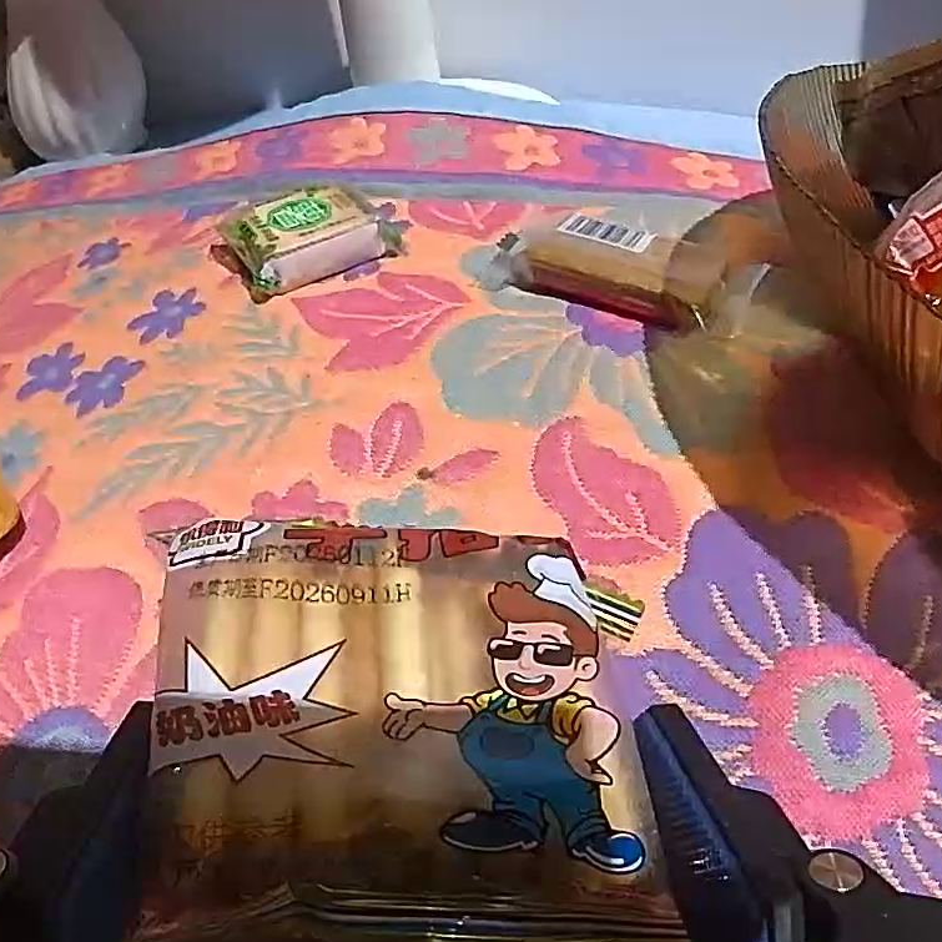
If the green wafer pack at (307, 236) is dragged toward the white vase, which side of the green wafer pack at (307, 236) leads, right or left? left
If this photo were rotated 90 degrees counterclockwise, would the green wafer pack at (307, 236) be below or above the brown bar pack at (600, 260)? below
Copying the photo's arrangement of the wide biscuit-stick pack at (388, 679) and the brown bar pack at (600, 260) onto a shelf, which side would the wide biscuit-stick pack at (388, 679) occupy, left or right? left
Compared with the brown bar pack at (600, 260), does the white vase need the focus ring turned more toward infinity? yes
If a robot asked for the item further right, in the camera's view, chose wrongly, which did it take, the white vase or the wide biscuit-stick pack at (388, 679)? the white vase
